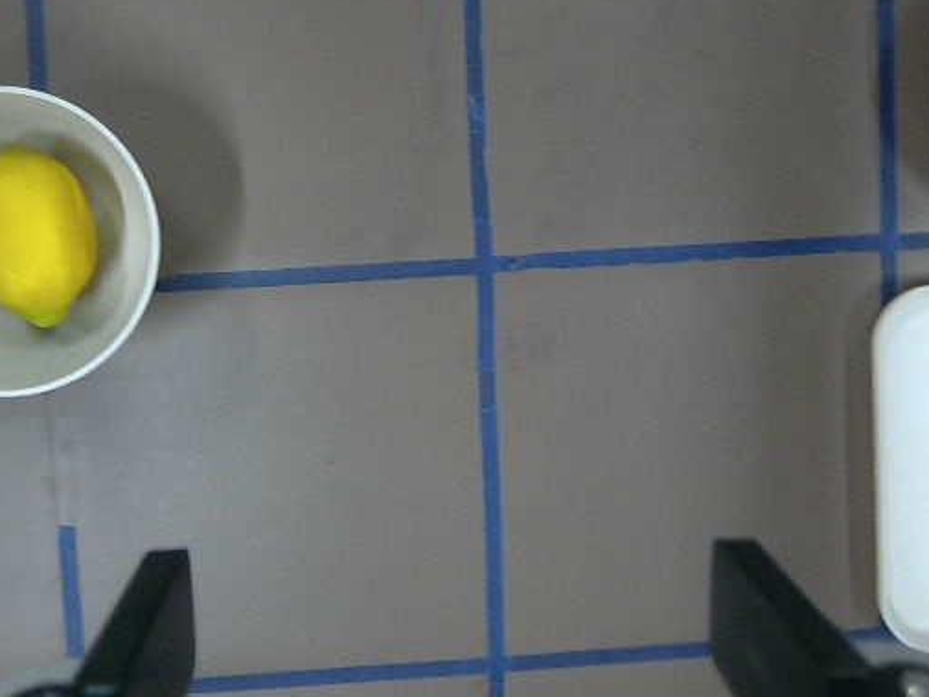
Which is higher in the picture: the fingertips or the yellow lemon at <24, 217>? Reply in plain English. In the picture, the yellow lemon at <24, 217> appears higher than the fingertips.
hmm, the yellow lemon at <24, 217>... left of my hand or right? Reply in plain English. To center on the yellow lemon at <24, 217>, the arm must translate left.
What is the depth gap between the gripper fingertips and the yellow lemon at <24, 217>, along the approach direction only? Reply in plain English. Along the tool axis, the yellow lemon at <24, 217> sits beyond the tool tip by 269 mm.
